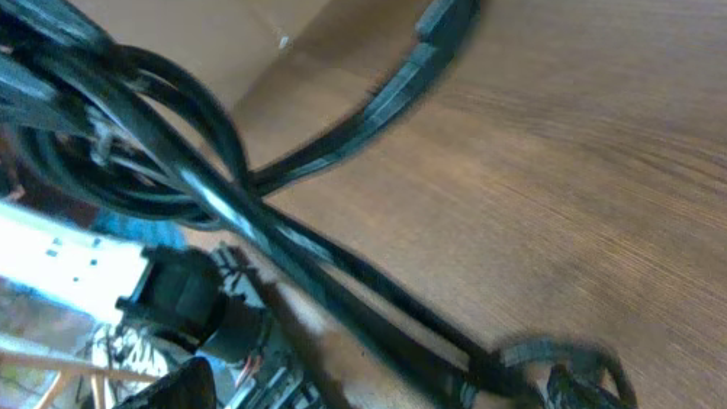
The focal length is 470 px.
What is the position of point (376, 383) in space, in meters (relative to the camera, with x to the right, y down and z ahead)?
(0.012, 0.160, 0.418)

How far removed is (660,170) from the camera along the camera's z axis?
367mm

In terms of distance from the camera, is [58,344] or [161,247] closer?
[161,247]

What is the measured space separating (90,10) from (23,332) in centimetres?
203.4

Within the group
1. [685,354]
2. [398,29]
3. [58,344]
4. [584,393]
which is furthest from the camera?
[58,344]

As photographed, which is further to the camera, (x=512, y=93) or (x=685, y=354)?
(x=512, y=93)

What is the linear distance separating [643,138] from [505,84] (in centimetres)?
17.7

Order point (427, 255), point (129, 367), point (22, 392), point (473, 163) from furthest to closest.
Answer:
point (129, 367), point (22, 392), point (473, 163), point (427, 255)

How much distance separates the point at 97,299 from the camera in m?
0.387

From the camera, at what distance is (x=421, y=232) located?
483 mm

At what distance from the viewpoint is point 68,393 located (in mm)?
2094

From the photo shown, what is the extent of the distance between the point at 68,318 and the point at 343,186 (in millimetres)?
2289

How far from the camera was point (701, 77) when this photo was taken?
39.0 cm

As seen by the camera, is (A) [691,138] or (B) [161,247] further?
(B) [161,247]

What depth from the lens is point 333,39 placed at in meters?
0.859

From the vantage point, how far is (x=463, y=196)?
0.476 meters

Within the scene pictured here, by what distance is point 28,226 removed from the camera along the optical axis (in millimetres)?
381

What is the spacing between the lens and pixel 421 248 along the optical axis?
1.547 ft

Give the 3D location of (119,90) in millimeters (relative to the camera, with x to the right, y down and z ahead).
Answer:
(-44, -21, 88)

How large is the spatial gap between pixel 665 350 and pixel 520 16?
1.426 ft

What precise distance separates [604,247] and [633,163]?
0.266 ft

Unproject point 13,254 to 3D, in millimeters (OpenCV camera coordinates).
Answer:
(-269, 39, 372)

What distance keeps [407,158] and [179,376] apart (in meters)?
0.492
